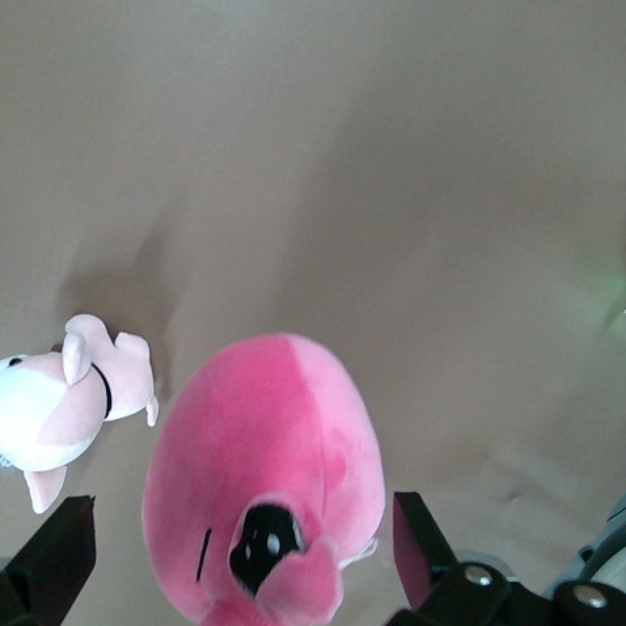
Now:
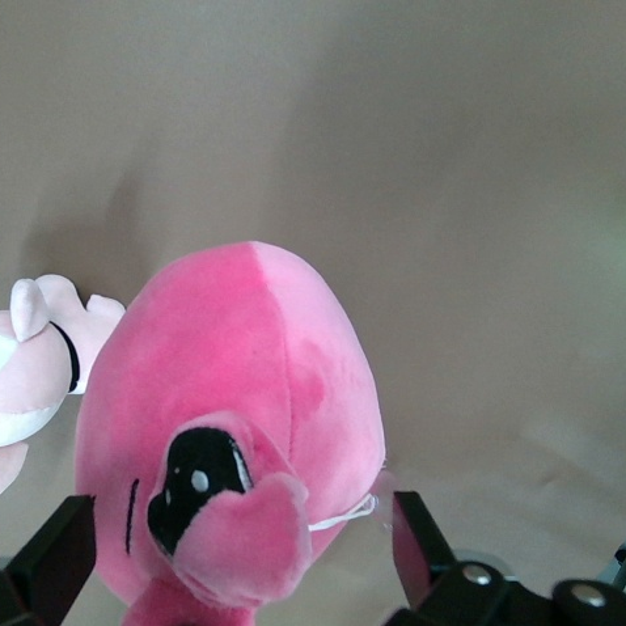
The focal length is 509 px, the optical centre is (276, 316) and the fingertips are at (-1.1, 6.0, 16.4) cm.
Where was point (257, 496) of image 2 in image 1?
[312, 556]
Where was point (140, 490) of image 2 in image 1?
[214, 538]
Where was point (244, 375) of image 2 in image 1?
[292, 457]
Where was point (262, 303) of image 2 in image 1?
[303, 399]
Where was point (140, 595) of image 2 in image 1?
[209, 616]
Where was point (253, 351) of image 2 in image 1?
[298, 438]
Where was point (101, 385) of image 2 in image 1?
[177, 453]
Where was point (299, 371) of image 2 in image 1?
[329, 453]
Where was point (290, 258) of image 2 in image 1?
[319, 353]
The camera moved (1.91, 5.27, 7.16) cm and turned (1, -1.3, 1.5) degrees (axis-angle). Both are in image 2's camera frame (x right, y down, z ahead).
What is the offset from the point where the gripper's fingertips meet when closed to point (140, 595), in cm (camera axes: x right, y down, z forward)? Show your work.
Match in image 1: (209, 616)
Lens distortion: small
Corrected for the turn = (209, 616) rotated by (-1, 1.3, -1.5) degrees = (228, 629)
Shift in x = 228 - 140 = 88 px
Pixels from centre = 228 - 276 = -48 px
Depth = (focal length * move right - pixels from centre * move ahead) / shift = (509 * 1.91 - (-48) * 7.16) / 88 = (972.19 - (-343.68)) / 88 = 1315.87 / 88 = 15.0 cm
Right of the camera = (x - centre x) * depth / focal length = (140 - 276) * 15.0 / 509 = -4.0 cm
Down from the camera = (y - centre y) * depth / focal length = (595 - 316) * 15.0 / 509 = 8.2 cm
Offset = (right, down, depth) - fingertips = (-4.0, 8.2, 15.0) - (-1.1, 6.0, 16.4) = (-2.9, 2.2, -1.4) cm
If I closed now, would that point be between the fingertips? no
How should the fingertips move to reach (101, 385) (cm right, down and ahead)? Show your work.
Match in image 1: (177, 453)
Lens distortion: small
Corrected for the turn = (177, 453) rotated by (-1, 1.3, -1.5) degrees = (192, 464)
Shift in x = 192 - 101 = 91 px
Pixels from centre = 192 - 276 = -84 px
Depth = (focal length * move right - pixels from centre * move ahead) / shift = (509 * 1.91 - (-84) * 7.16) / 91 = (972.19 - (-601.44)) / 91 = 1573.63 / 91 = 17.3 cm
Right of the camera = (x - centre x) * depth / focal length = (101 - 276) * 17.3 / 509 = -5.9 cm
Down from the camera = (y - centre y) * depth / focal length = (385 - 316) * 17.3 / 509 = 2.3 cm
Offset = (right, down, depth) - fingertips = (-5.9, 2.3, 17.3) - (-1.1, 6.0, 16.4) = (-4.8, -3.7, 0.9) cm
If I closed now, would that point be between the fingertips? no
